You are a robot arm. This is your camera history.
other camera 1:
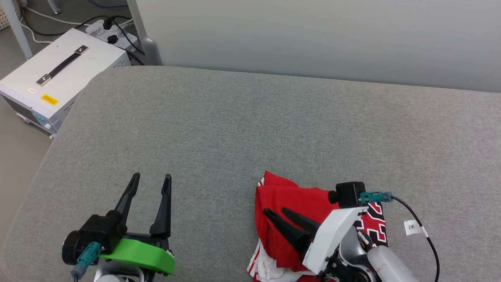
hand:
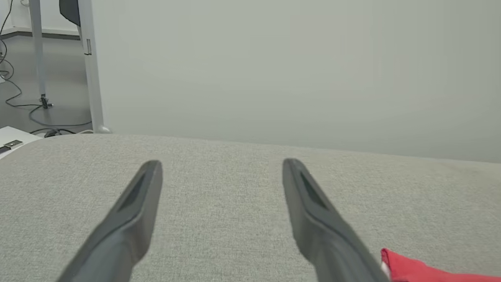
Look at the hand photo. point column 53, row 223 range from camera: 259 millimeters
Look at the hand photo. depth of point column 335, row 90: 646 millimeters
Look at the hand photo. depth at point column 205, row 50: 603 millimeters
